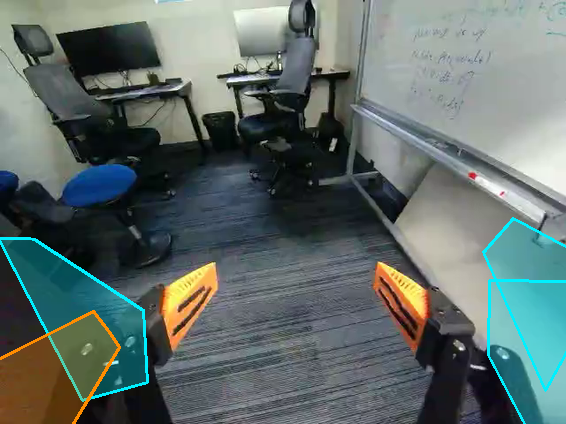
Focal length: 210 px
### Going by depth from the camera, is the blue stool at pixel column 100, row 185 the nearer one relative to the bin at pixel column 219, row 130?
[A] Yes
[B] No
A

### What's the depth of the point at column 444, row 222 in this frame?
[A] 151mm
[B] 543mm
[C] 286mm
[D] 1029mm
D

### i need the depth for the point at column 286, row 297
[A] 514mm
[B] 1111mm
B

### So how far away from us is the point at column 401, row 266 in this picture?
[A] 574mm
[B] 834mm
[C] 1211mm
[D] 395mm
C

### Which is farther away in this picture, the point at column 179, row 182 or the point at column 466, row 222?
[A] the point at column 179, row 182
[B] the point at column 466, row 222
A

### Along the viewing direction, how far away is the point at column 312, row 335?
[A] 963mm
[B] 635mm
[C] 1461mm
A

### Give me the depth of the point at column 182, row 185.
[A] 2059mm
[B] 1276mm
A

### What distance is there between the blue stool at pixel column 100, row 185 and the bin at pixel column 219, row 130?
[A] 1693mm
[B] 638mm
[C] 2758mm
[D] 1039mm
A

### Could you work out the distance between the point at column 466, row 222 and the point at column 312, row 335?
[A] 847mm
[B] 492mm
A

